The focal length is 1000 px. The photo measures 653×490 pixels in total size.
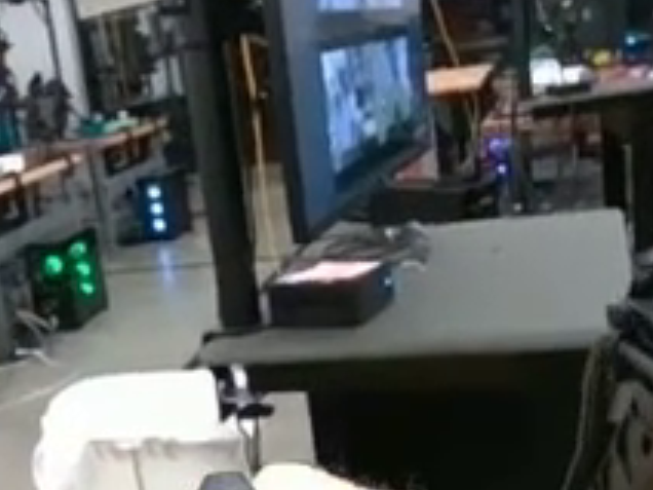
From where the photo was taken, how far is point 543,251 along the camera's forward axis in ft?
4.84

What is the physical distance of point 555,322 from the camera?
115.6 cm

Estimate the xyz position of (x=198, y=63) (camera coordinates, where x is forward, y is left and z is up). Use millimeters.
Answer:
(1027, 132, 181)

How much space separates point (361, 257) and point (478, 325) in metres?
0.23

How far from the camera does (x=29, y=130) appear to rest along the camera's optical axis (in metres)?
5.08

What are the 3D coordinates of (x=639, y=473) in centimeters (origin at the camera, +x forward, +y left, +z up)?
(49.1, -14.6, -10.9)

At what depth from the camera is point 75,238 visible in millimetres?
4802

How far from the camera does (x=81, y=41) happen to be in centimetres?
577.6

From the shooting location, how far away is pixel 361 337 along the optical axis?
1.20m

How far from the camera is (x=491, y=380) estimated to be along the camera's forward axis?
112.4 cm

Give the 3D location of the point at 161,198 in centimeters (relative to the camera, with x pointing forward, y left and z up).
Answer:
(558.6, 93.2, 25.5)

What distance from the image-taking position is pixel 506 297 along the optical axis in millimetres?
1281

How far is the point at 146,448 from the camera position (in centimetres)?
204.1
